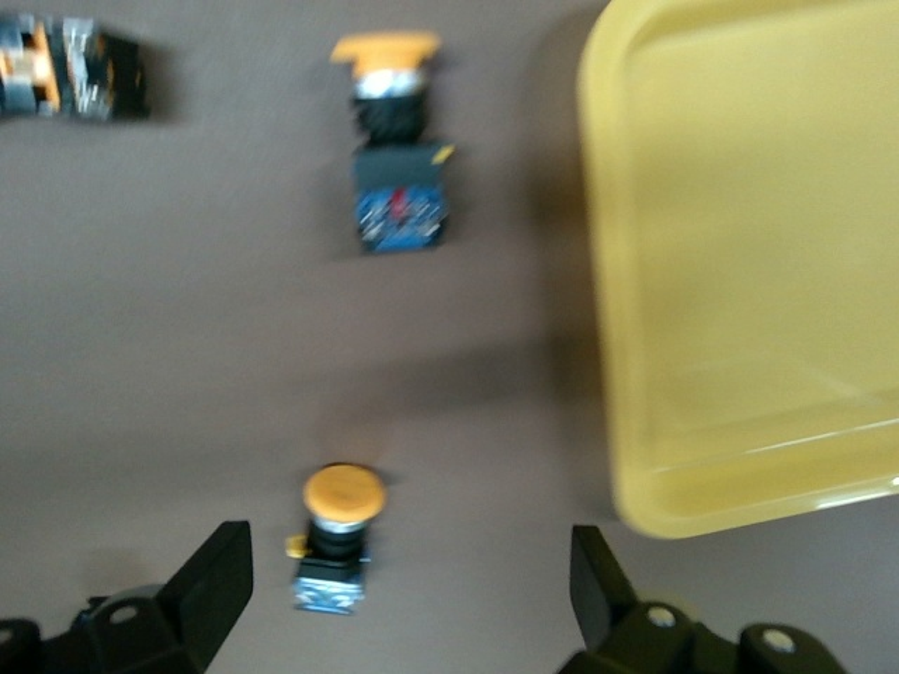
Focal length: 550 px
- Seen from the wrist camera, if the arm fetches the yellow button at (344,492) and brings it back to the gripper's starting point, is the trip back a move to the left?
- no
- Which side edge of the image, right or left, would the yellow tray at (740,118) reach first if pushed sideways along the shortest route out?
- right
